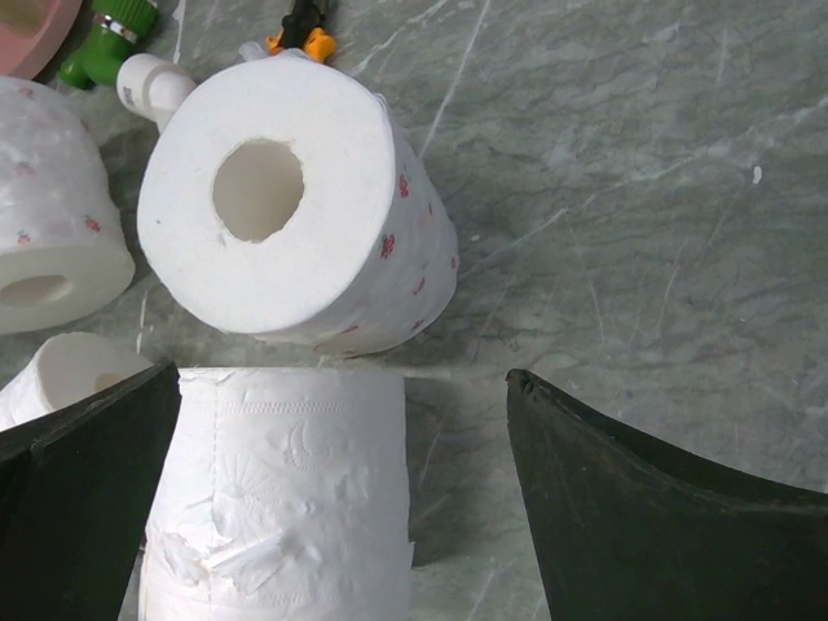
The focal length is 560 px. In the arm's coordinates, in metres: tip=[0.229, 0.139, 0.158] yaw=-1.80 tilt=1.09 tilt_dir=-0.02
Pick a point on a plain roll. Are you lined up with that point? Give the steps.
Plain roll: at (278, 544)
Where the gripper would land if lowered vertically: (459, 392)
Offset right in the image ≈ -0.044 m
Offset up in the image ≈ -0.055 m
Image right, in the arm's axes = (cos(yaw), sin(yaw)) = (cos(-1.80), sin(-1.80)) = (-0.227, -0.974)
Image up, in the arm's axes = (-sin(yaw), cos(yaw)) = (0.974, -0.227)
Move = offset right * image right + offset up * image up = -0.044 * (-0.227, -0.974) + (-0.055) * (0.974, -0.227) = (-0.044, 0.055) m
Target = tip + move = (0.229, 0.139) + (-0.044, 0.055) = (0.185, 0.194) m
Distance to move = sqrt((-0.044)^2 + 0.055^2) = 0.070 m
Lined up (within 0.02 m)? 0.070 >= 0.02, so no
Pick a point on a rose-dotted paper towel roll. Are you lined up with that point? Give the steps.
Rose-dotted paper towel roll: at (20, 258)
Where the gripper would land if lowered vertically: (459, 392)
Offset right in the image ≈ -0.208 m
Offset up in the image ≈ 0.068 m
Image right, in the arm's axes = (cos(yaw), sin(yaw)) = (cos(-1.80), sin(-1.80)) = (-0.227, -0.974)
Image up, in the arm's axes = (-sin(yaw), cos(yaw)) = (0.974, -0.227)
Move = offset right * image right + offset up * image up = -0.208 * (-0.227, -0.974) + 0.068 * (0.974, -0.227) = (0.113, 0.187) m
Target = tip + move = (0.229, 0.139) + (0.113, 0.187) = (0.342, 0.326) m
Distance to move = sqrt(0.113^2 + 0.187^2) = 0.218 m
Lined up (within 0.02 m)? 0.218 >= 0.02, so no
